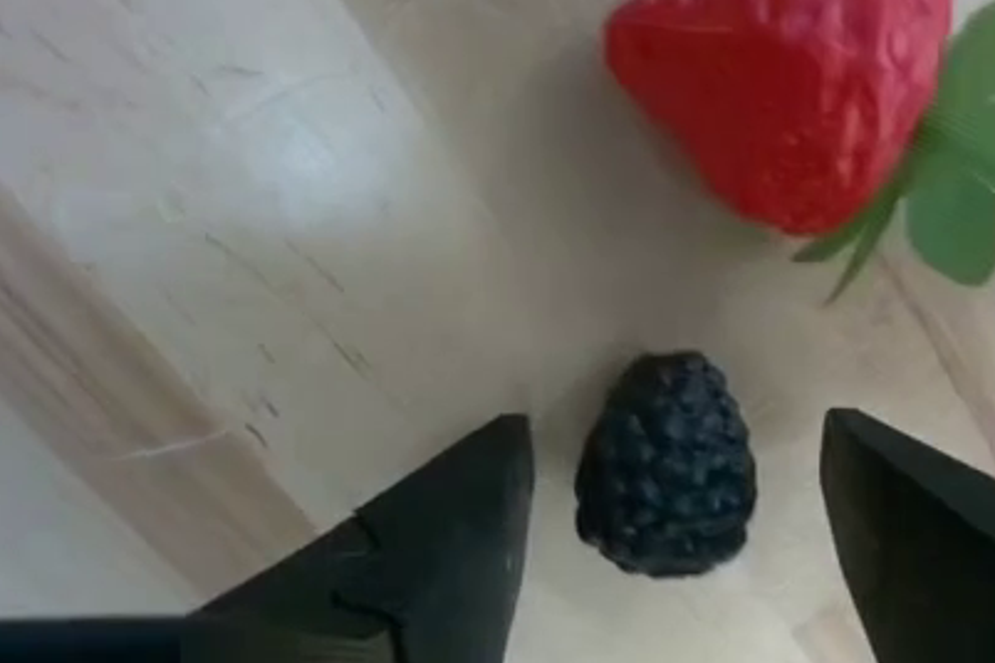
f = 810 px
From the image, the width of the blackberry is estimated at 2.3 cm.
Along the camera's viewing axis, the blackberry is 9.9 cm out.
